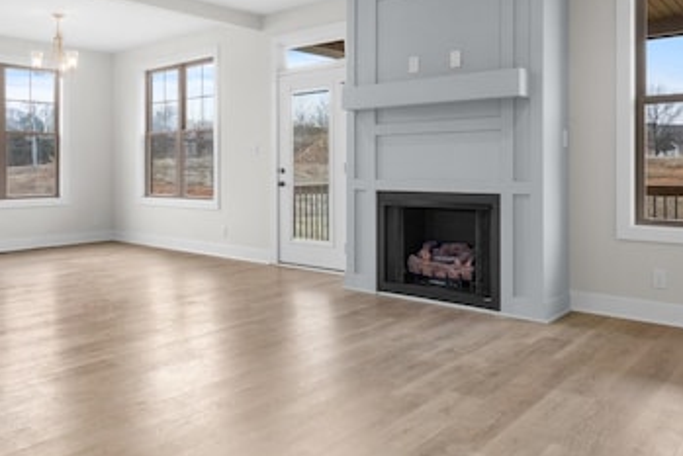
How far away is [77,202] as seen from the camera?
327 inches

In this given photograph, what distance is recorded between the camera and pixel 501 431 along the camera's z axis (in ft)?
8.86

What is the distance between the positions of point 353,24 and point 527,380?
334 centimetres

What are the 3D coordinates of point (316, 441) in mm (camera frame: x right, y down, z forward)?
(-116, 848, 2537)

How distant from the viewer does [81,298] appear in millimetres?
4919

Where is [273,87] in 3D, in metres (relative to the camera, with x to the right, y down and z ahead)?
(-0.79, -1.62, 6.65)

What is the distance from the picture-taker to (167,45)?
775cm

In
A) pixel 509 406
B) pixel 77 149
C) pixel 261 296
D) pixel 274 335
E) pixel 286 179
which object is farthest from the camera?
pixel 77 149

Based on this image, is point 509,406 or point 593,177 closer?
point 509,406

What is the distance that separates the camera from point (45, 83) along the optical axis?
7.85 metres

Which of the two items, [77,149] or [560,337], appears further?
[77,149]

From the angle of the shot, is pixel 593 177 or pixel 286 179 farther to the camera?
pixel 286 179

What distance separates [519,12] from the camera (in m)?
4.36

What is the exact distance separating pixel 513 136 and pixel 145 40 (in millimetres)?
5382

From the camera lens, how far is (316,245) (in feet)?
21.4

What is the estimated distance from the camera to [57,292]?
5122 mm

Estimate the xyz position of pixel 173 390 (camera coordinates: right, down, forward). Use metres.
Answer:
(-0.84, 0.79, 3.00)

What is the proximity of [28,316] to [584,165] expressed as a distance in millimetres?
4294

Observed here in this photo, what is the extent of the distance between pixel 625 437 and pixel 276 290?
3.22 m

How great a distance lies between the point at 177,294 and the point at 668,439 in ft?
12.1

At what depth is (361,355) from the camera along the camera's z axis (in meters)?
3.64

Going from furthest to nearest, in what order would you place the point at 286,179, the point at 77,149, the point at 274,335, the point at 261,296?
the point at 77,149 > the point at 286,179 > the point at 261,296 > the point at 274,335

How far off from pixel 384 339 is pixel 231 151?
3.96m
